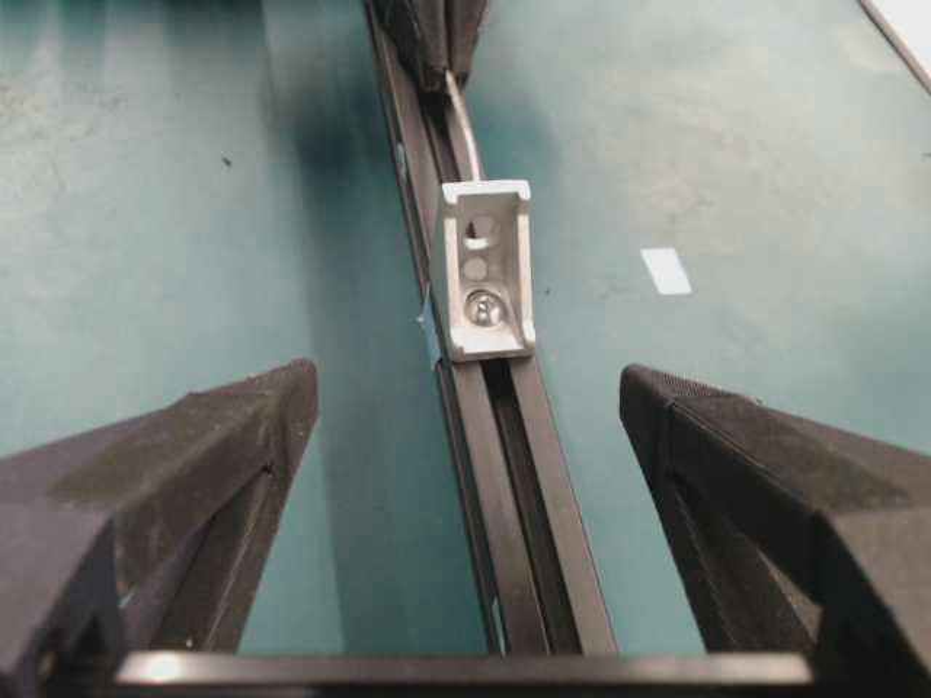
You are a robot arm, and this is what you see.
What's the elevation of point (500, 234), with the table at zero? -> About 5.1 centimeters.
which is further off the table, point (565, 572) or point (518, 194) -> Point (518, 194).
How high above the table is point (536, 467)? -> About 3.8 centimeters.
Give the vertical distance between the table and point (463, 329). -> About 4.1 centimeters.
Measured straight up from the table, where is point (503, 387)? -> About 3.3 centimeters.
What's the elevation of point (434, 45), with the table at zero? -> About 5.1 centimeters.
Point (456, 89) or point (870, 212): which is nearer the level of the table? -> Point (870, 212).
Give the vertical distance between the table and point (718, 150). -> About 0.0 centimeters.
